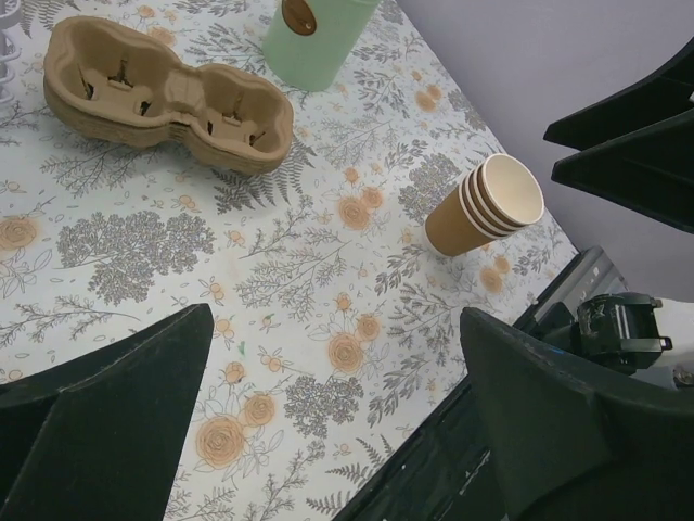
Q: How far does the camera sit from the spot at x=62, y=242? No need to be exact.
A: 36 cm from the camera.
Q: What distance is the spot at x=299, y=432 from the camera at? No need to be exact.
A: I'd say 39 cm.
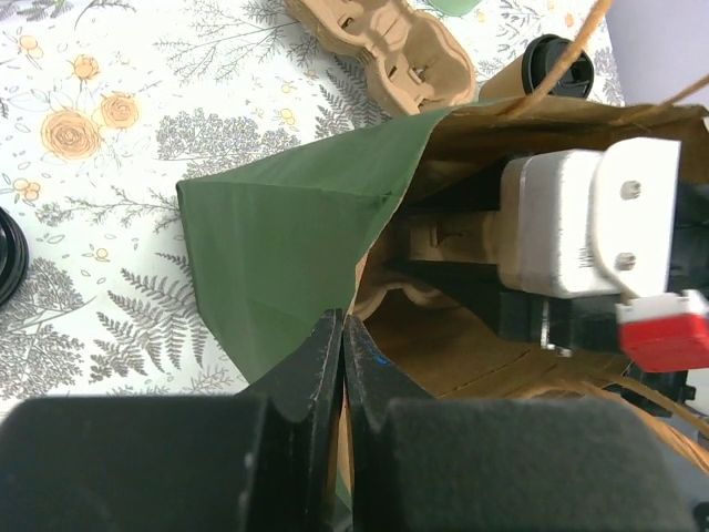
Q: How far does the camera sit from the spot at x=526, y=277? No need to be exact.
A: 14 cm from the camera.
Q: What distance is the spot at x=336, y=214 from the camera at? No need to be exact.
A: I'd say 15 cm.
